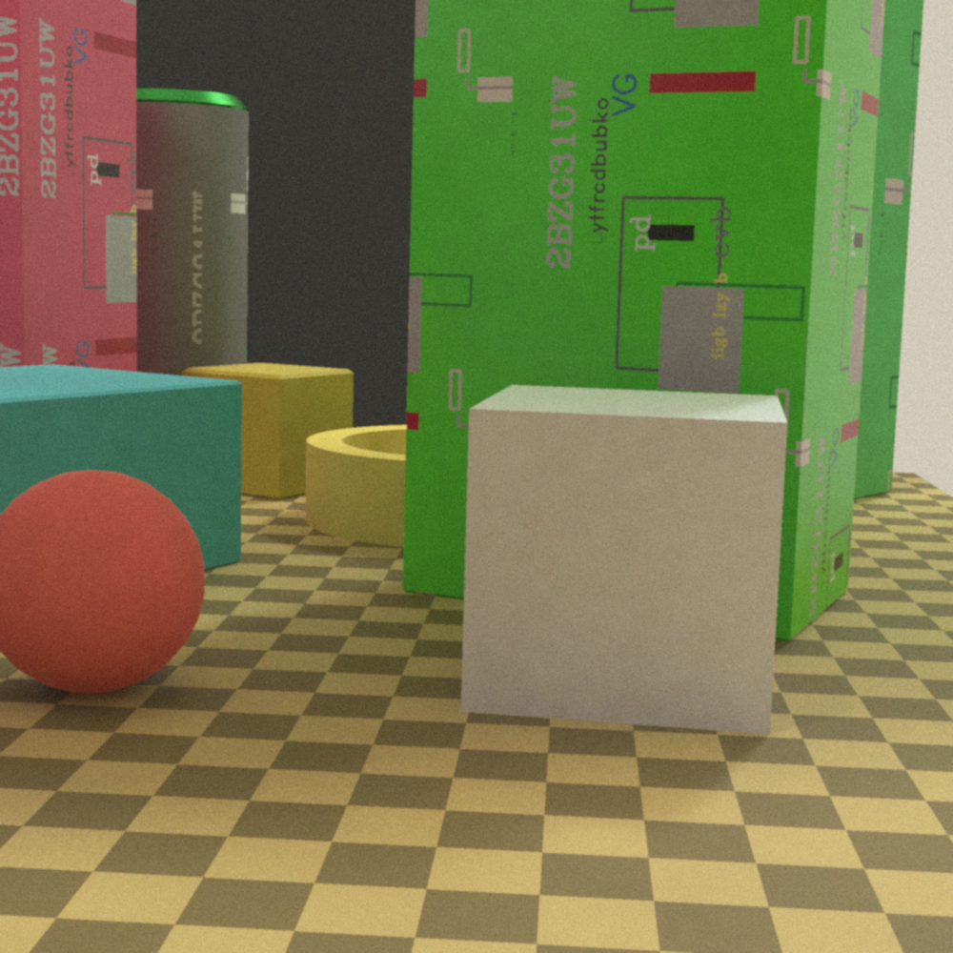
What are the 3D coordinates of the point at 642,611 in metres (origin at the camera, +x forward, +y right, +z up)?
(0.268, 0.029, -0.023)

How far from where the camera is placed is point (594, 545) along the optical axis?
268 millimetres

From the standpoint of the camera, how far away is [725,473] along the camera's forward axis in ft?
0.86

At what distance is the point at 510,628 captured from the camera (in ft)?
0.89

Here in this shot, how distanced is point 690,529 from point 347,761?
70 mm

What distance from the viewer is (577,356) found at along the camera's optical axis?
0.35m

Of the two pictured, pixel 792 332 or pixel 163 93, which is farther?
pixel 163 93

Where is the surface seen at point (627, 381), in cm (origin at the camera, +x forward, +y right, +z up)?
(34.1, 3.3, 2.1)

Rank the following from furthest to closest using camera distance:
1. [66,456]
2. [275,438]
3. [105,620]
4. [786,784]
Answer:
[275,438]
[66,456]
[105,620]
[786,784]

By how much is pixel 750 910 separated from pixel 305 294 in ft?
2.60

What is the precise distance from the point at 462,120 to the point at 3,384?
12.3 cm

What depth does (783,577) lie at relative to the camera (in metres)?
0.33

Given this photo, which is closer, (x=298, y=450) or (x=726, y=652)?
(x=726, y=652)

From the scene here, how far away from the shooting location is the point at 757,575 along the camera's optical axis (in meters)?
0.26

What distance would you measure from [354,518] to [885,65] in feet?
0.79

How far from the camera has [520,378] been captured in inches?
13.86

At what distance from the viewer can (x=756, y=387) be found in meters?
0.33
